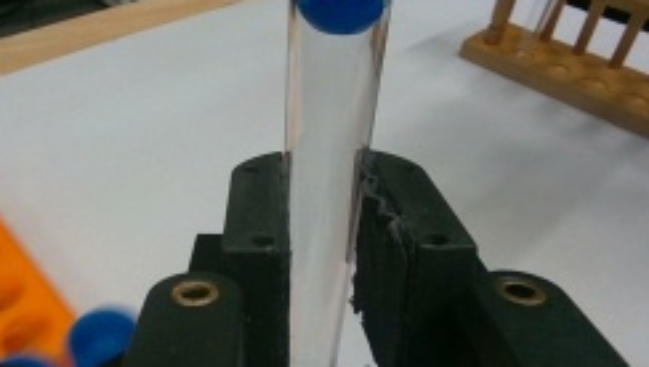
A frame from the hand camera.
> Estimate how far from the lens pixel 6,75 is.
It's roughly 402 mm from the lens.
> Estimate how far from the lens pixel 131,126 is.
It's roughly 371 mm from the lens.
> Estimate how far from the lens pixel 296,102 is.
It's roughly 77 mm from the lens.
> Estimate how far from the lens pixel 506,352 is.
It's roughly 63 mm from the lens.
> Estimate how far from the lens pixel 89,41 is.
It's roughly 492 mm from the lens.
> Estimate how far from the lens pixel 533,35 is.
It's roughly 501 mm from the lens.
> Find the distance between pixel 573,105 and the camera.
It's roughly 454 mm from the lens.
